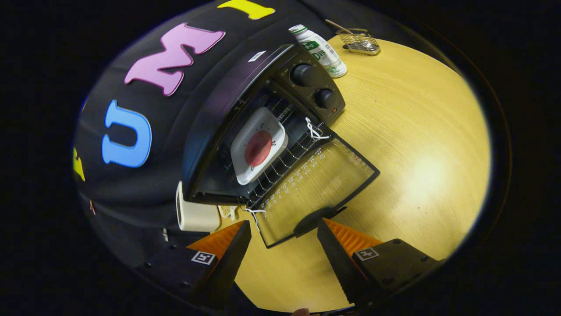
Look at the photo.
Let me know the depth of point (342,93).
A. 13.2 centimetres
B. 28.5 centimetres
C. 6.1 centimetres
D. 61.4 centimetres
B
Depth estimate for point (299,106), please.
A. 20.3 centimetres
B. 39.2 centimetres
A
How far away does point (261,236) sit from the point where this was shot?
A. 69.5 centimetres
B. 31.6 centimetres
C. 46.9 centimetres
B
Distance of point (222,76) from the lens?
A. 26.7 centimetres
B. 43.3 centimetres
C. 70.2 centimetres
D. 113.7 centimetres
B
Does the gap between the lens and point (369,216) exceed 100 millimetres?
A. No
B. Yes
B
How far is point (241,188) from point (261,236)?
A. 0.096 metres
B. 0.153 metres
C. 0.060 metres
B
